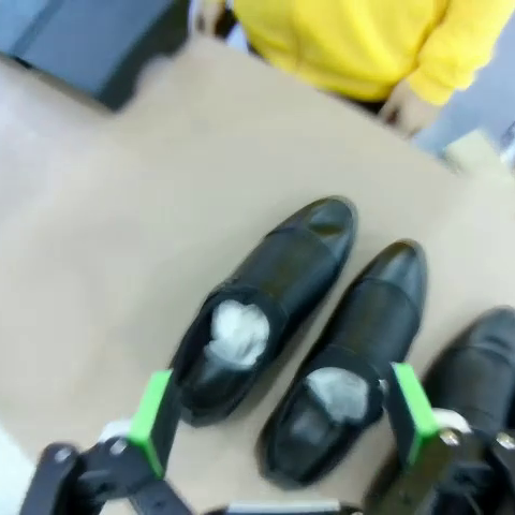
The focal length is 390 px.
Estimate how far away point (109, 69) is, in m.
0.412
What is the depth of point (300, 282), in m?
0.343
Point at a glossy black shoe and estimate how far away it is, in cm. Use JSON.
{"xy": [288, 274], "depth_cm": 34.2}
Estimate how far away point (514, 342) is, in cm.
35.5
